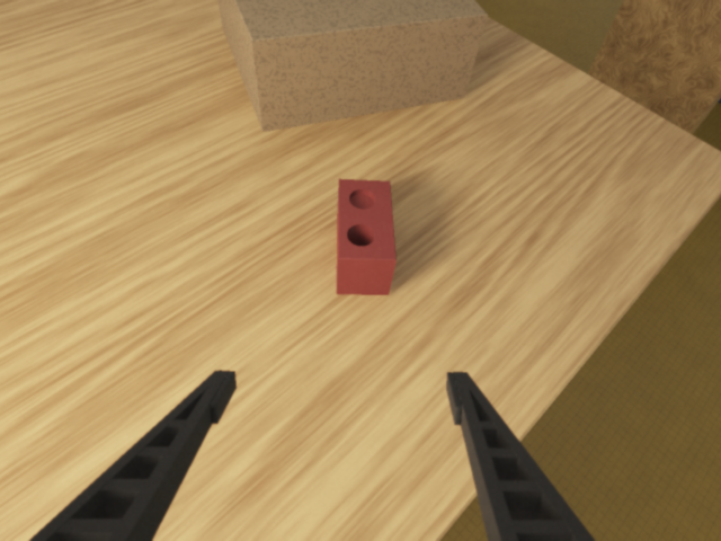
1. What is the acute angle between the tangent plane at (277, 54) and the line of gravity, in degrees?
0
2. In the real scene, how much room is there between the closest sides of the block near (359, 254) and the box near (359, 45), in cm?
11
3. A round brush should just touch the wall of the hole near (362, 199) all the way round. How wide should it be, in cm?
2
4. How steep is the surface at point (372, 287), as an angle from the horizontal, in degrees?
90
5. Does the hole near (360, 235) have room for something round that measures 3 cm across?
no
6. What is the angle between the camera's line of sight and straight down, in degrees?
35
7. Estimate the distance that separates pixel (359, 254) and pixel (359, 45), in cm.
19
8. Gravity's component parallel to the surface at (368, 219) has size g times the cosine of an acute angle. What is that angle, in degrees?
89
